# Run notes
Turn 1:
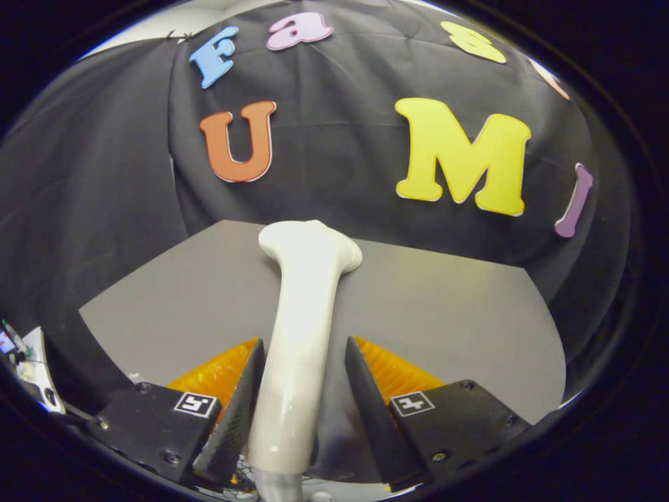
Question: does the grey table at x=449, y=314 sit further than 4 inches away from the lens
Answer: Yes

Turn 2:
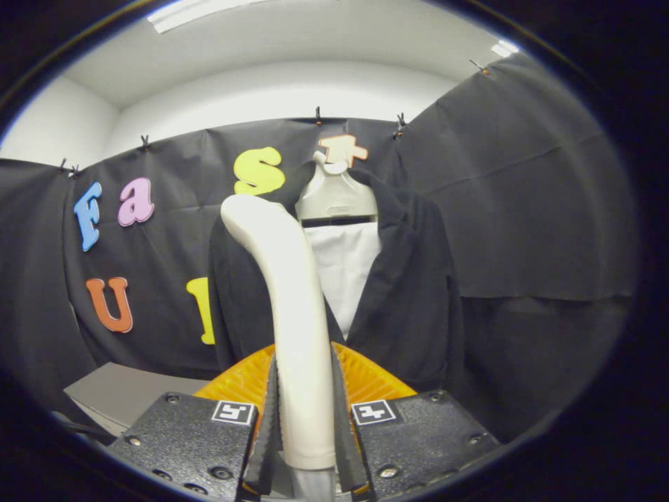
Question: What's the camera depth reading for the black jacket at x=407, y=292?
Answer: Its depth is about 13.4 inches.

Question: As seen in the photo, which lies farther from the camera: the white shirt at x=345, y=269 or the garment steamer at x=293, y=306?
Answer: The white shirt is further.

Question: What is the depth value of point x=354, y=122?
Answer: The depth is 35.1 inches.

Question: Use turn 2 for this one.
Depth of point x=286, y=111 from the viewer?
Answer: Roughly 31.0 inches from the viewpoint.

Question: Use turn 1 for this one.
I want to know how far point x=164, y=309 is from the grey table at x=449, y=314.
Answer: Looks like 11.0 inches.

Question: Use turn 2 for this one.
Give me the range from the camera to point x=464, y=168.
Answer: About 22.5 inches from the camera.

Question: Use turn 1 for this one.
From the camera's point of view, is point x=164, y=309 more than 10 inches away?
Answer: No

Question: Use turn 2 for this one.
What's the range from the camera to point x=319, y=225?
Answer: I'd estimate 13.5 inches.

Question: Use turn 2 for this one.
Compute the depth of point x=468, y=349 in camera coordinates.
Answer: Close to 22.8 inches.

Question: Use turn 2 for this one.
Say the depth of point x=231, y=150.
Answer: Around 28.9 inches.

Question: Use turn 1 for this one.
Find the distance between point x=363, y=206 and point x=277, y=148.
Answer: It's about 12.2 inches.

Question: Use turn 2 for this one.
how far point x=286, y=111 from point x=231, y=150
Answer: It's about 12.9 inches.

